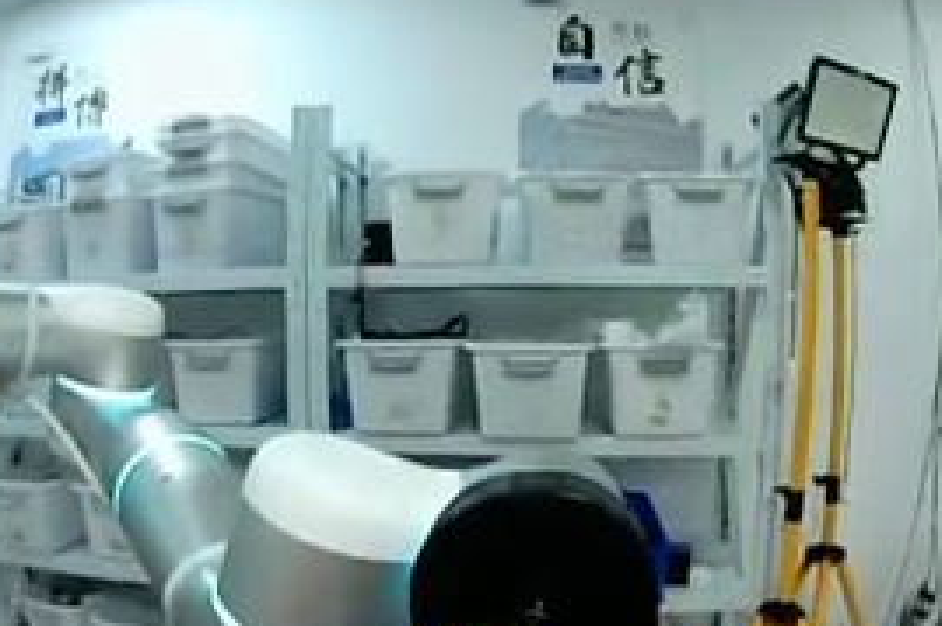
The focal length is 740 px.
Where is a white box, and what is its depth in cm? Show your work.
Pixel: (400, 379)
Edges: (348, 386), (453, 386)
Span in pixels = 453 - 348 = 105 px
Actual span ~ 25.6 cm
Depth = focal length * actual span / span in pixels = 740 * 25.6 / 105 = 180.4 cm
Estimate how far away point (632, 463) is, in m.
2.305
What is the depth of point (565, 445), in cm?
176.6
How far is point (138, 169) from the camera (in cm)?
190.1
